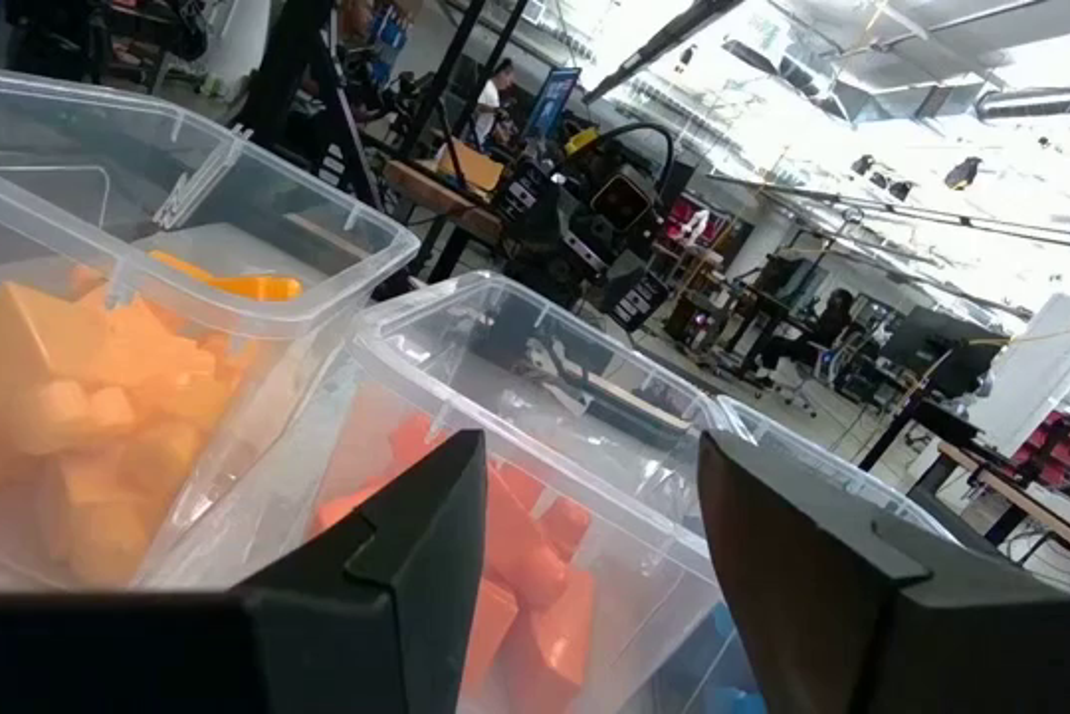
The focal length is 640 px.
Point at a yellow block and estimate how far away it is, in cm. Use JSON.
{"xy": [16, 340], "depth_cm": 21.4}
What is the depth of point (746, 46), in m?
4.882
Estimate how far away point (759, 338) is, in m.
4.801
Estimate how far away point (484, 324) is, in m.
0.447
